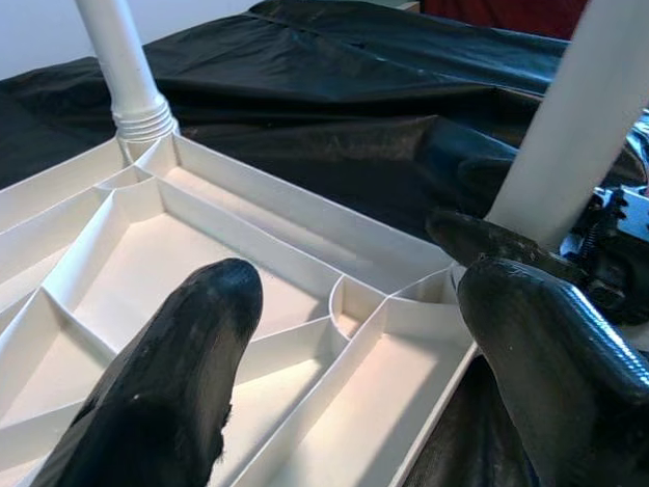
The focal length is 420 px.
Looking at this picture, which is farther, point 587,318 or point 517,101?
point 517,101

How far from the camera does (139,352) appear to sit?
6.4cm

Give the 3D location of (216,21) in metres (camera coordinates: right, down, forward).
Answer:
(-0.189, -0.391, 0.733)

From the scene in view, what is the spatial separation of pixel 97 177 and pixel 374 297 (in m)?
0.250

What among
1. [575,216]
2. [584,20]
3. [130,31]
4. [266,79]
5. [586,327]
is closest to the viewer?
[586,327]

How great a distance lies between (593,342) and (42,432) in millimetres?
219

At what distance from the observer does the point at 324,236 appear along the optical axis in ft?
0.933

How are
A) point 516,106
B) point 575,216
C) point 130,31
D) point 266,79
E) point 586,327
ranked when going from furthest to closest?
point 266,79
point 516,106
point 130,31
point 575,216
point 586,327

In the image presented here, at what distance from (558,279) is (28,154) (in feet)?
1.588

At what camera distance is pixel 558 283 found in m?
0.074

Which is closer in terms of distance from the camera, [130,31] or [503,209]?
[503,209]

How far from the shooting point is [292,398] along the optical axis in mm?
200

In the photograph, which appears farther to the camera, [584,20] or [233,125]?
[233,125]

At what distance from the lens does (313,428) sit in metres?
0.187

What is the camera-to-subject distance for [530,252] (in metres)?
0.178

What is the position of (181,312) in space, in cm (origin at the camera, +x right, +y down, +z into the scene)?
(-2.4, 1.2, 7.2)

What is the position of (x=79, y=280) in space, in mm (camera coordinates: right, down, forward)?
(-151, 23, 258)

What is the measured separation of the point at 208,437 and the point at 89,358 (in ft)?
0.596

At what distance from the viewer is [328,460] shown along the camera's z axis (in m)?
0.176

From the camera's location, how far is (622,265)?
17.0 cm

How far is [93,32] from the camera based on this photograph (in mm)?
301

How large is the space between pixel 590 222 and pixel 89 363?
0.824 feet

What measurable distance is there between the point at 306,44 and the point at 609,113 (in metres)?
0.534
